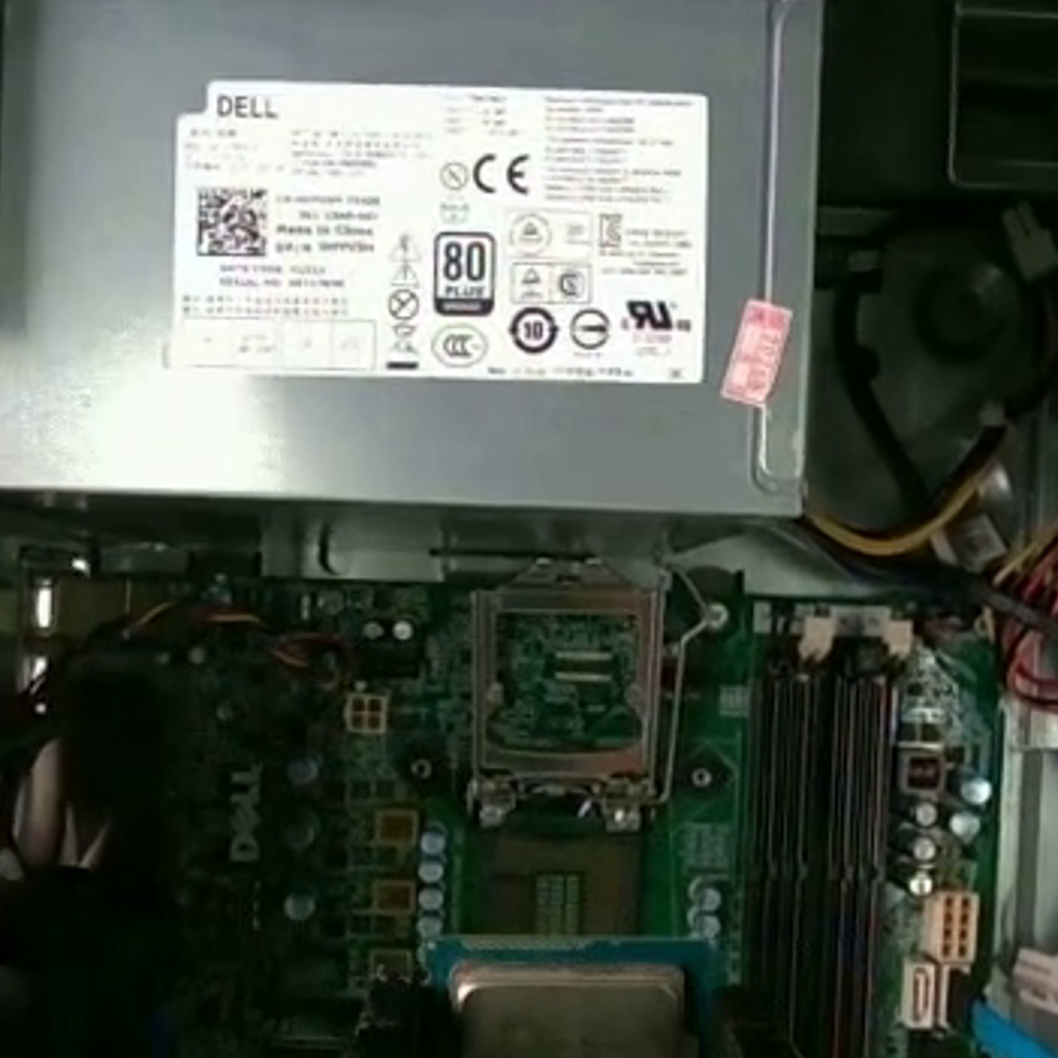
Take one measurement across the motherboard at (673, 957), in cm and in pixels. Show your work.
Real size ≈ 21.4 cm
Edge pixels: (182, 957), (984, 957)
Size in the image = 984 - 182 = 802 px
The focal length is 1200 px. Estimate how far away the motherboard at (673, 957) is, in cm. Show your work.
Distance = focal length × real size / size in the image = 1200 × 21.4 / 802 = 32.0 cm
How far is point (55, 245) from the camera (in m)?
0.174
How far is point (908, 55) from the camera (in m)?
0.200
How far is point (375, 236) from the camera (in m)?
0.176
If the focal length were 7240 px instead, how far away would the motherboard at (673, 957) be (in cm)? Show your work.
Distance = focal length × real size / size in the image = 7240 × 21.4 / 802 = 193.2 cm
